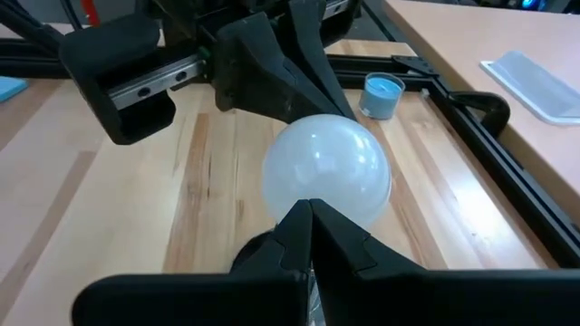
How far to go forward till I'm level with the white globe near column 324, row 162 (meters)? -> Estimated 0.020 metres.
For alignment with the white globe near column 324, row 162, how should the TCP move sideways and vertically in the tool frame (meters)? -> Jog 0.005 metres to the right and 0.012 metres up.
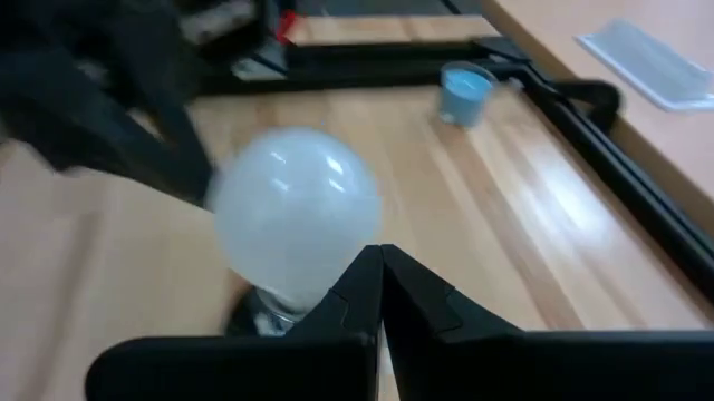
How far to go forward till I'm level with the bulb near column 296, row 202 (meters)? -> Estimated 0.012 metres.
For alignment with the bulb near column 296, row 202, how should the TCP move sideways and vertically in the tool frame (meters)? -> Jog 0.029 metres to the left and 0.014 metres up.
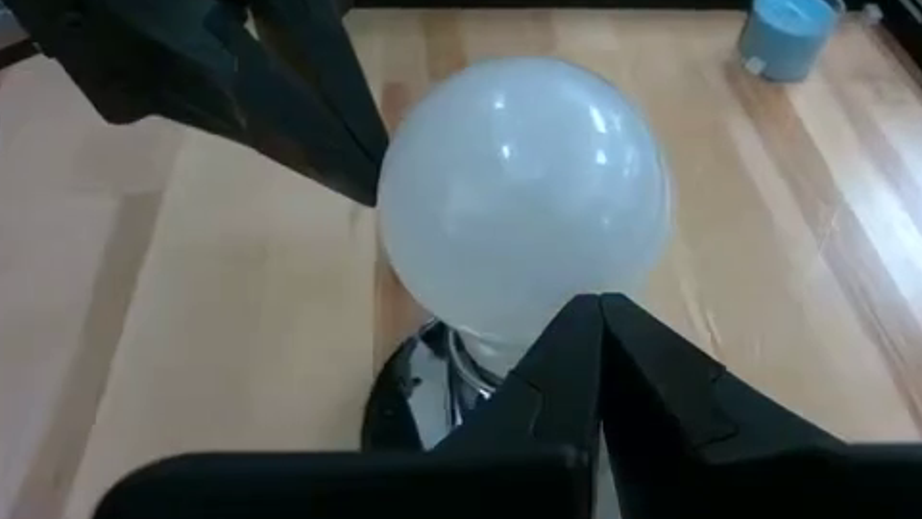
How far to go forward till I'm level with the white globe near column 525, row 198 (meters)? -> Estimated 0.015 metres.
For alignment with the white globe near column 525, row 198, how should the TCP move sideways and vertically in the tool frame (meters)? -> Jog 0.016 metres to the left and 0.017 metres up.
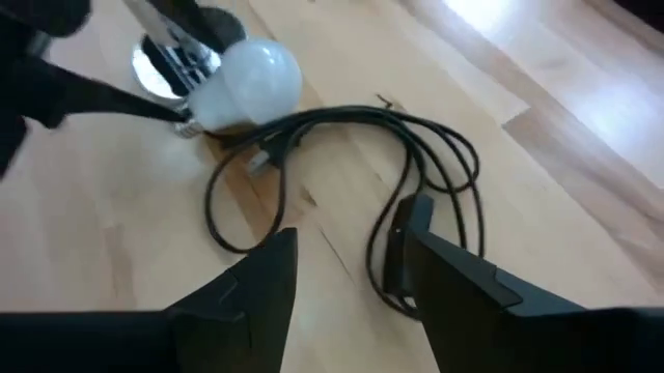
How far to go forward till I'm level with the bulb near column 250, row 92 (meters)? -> Estimated 0.130 metres.
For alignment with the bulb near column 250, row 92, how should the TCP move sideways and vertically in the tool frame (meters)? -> Jog 0.062 metres to the left and 0.034 metres up.
